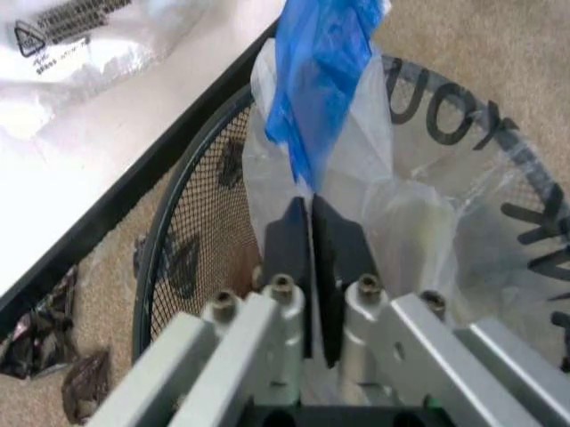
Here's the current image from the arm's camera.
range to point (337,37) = 14.5 centimetres.
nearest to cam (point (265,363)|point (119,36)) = Point (265,363).
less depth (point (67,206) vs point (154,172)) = Point (67,206).
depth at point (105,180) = 38.8 centimetres.
